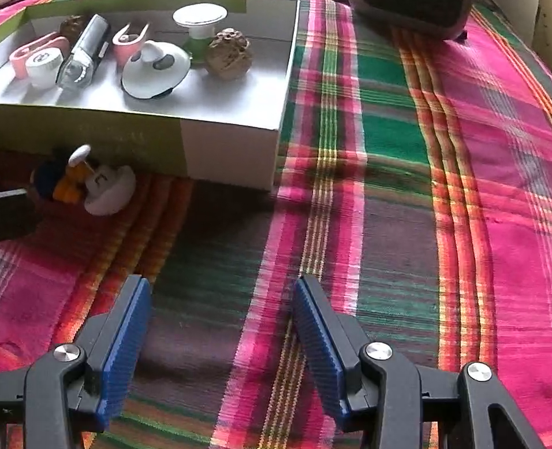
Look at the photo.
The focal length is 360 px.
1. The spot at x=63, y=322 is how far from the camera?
11.4 centimetres
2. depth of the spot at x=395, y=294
13.5 centimetres
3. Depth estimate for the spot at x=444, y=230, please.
15.5 centimetres
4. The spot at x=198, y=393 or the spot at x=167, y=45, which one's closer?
The spot at x=198, y=393
